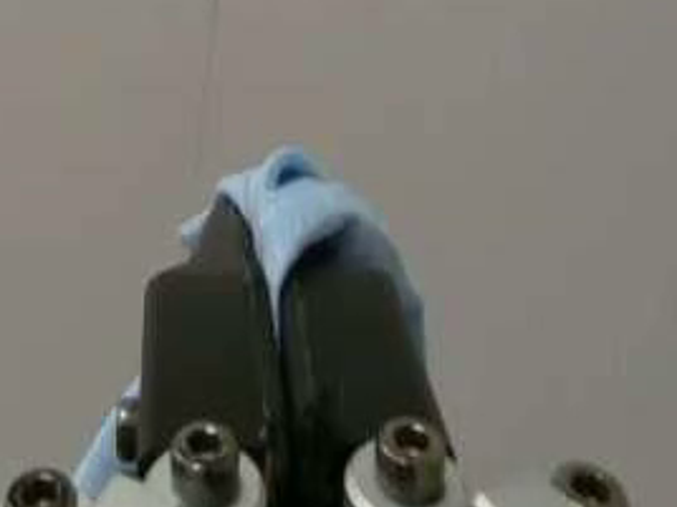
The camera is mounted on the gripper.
Question: how much further back is pixel 29,356 compared to pixel 448,139
Tell me briefly.
Answer: Around 13.3 centimeters deeper.

Question: Looking at this photo, what's the depth of pixel 587,129? Tell me briefly.
Answer: About 63.9 centimeters.

Question: Is pixel 511,41 more distant from the camera than 30 centimeters?
Answer: yes

Question: What is the Euclidean distance between pixel 29,356 and pixel 448,139? Answer in a sentence.
Answer: It comes to 44.5 centimeters.

Question: Could you estimate how far pixel 372,160 is from the camera? Answer in a sentence.
Answer: That's 68.4 centimeters.

